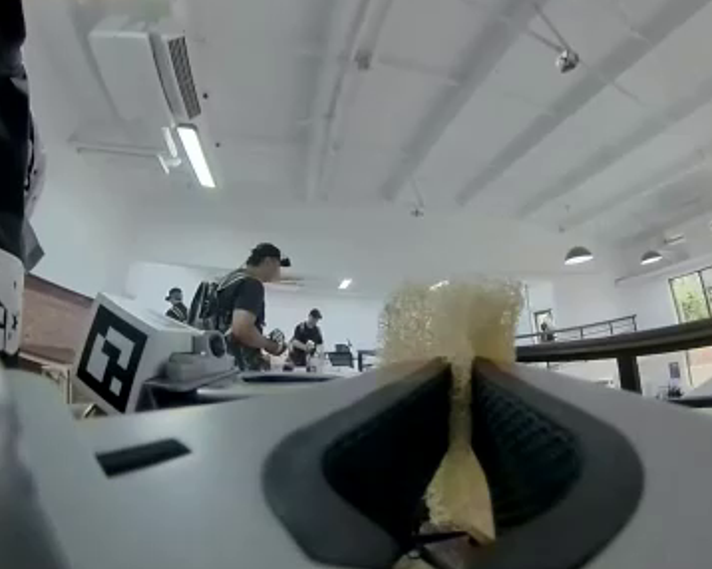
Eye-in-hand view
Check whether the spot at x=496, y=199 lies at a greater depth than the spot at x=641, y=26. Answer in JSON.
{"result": true}

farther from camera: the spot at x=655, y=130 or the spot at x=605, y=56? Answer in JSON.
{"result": "spot at x=655, y=130"}

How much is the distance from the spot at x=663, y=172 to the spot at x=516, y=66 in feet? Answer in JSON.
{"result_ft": 13}

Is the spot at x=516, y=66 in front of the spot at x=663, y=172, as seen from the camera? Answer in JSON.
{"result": true}

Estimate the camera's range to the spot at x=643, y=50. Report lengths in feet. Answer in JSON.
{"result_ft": 5}

